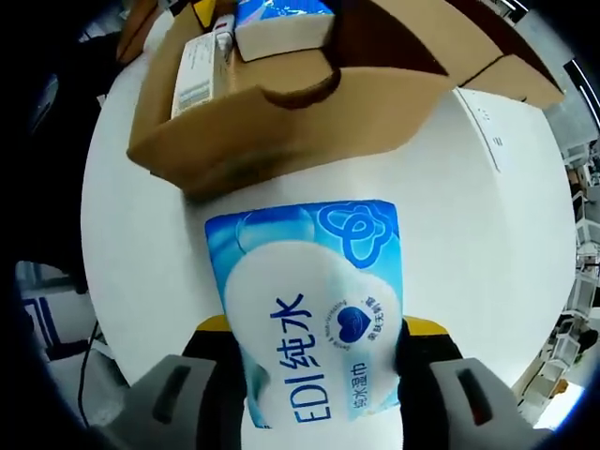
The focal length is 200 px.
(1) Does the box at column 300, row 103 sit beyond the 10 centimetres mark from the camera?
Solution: nope
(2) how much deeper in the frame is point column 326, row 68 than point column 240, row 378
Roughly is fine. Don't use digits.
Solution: eight centimetres
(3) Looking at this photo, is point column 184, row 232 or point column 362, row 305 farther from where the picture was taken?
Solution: point column 184, row 232
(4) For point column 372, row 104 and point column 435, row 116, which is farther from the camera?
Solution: point column 435, row 116
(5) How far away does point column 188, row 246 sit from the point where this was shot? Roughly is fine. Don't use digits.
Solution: fourteen centimetres
